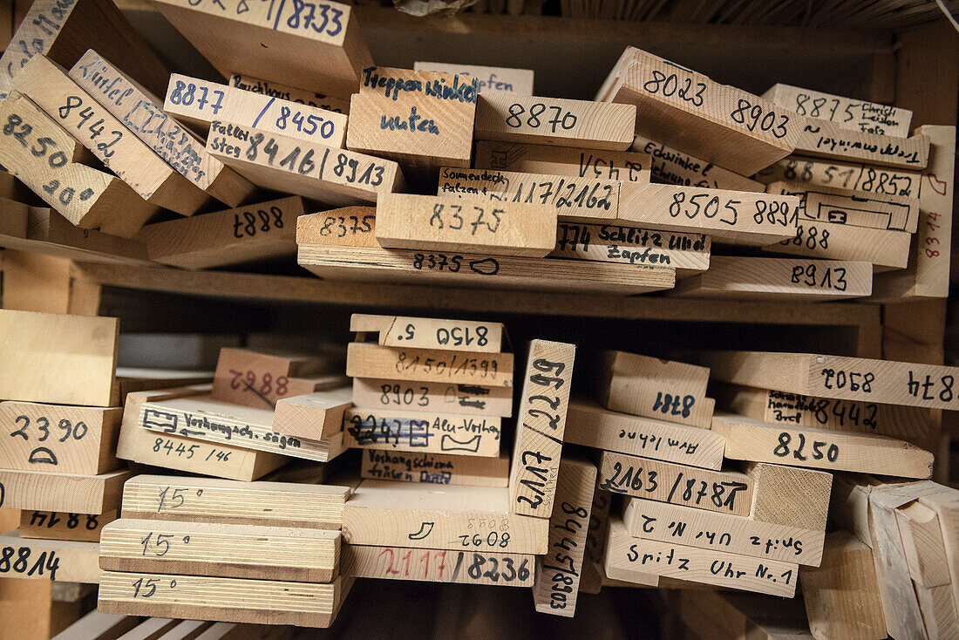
The pine wood block at (221, 598) is how far from the camera?
Around 12.7 in.
